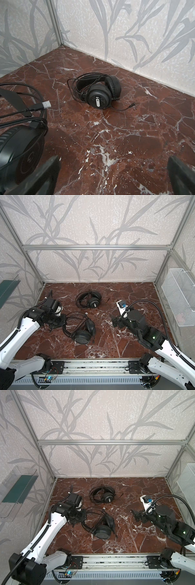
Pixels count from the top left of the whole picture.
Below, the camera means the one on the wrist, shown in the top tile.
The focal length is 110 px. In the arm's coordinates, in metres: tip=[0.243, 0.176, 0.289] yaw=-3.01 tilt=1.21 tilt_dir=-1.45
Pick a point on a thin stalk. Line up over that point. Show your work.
Thin stalk: at (126, 107)
Where the gripper would land: (107, 192)
Offset right in the image: about 0.079 m
Offset up in the image: about 0.273 m
Image right, in the arm's axes = (cos(yaw), sin(yaw)) = (cos(-3.01), sin(-3.01)) = (-0.991, -0.131)
Image up, in the arm's axes = (-sin(yaw), cos(yaw)) = (0.131, -0.991)
Move = offset right * image right + offset up * image up = 0.079 * (-0.991, -0.131) + 0.273 * (0.131, -0.991) = (-0.043, -0.281) m
New position = tip + move = (0.243, 0.176) + (-0.043, -0.281) = (0.200, -0.105) m
Length of the move = sqrt((-0.043)^2 + (-0.281)^2) = 0.284 m
Already lined up (within 0.02 m)? 0.284 >= 0.02, so no
